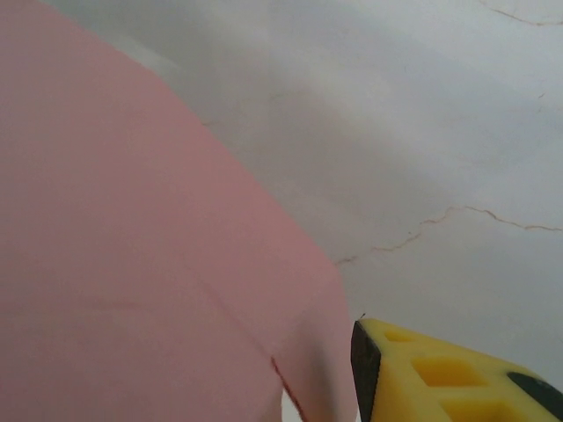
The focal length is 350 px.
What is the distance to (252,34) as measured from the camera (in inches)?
9.68

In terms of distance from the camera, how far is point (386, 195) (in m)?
0.214

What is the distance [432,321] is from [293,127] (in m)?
0.143

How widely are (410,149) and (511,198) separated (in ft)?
0.233

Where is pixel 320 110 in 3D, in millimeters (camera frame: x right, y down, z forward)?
(27, -67, 230)

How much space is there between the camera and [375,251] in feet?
0.666

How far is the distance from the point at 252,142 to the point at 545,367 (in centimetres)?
21.1

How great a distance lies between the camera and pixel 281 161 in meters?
0.217

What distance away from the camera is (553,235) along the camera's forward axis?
21.4 centimetres

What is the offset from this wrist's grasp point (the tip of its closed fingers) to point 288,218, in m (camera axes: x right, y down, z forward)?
(0.004, -0.029, 0.112)

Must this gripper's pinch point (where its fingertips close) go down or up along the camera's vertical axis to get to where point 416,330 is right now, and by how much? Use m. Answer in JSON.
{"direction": "down", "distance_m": 0.033}

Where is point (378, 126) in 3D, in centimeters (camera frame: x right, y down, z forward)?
(6.6, -5.6, 22.9)

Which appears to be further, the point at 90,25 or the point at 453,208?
the point at 90,25

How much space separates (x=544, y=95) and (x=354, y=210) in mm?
171

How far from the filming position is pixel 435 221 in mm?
211

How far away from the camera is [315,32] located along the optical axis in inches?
9.85

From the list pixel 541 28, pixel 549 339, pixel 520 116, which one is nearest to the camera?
pixel 549 339

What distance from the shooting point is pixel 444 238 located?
0.208 m

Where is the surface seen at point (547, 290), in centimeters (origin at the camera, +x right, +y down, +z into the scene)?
(15.8, 4.7, 20.2)

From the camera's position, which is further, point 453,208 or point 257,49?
point 257,49

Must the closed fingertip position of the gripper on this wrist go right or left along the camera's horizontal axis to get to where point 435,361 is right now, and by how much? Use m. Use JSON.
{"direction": "right", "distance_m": 0.031}

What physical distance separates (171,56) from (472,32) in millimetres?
224

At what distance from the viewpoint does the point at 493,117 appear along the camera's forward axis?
238 millimetres

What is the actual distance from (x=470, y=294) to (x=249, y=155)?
0.155 metres

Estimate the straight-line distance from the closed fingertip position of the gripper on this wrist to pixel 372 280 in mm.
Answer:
116

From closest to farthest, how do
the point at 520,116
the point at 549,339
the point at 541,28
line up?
the point at 549,339, the point at 520,116, the point at 541,28
